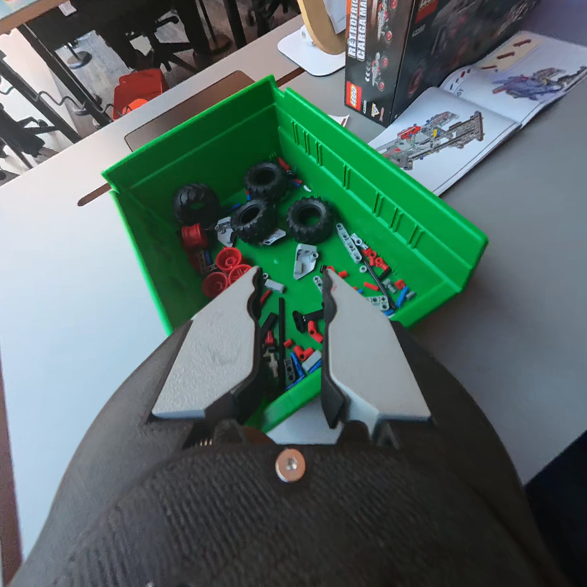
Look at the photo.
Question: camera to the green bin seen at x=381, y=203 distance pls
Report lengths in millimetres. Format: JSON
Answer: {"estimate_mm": 223}

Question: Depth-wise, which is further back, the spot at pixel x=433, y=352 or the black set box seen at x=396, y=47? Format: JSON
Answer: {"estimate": "black set box seen at x=396, y=47"}

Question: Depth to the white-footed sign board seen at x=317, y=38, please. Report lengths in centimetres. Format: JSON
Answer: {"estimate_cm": 32.3}

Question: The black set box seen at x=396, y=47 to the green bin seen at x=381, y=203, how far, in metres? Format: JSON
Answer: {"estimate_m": 0.201}

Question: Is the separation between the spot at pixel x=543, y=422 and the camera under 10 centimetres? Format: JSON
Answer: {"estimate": false}

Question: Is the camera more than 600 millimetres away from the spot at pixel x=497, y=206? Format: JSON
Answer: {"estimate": false}

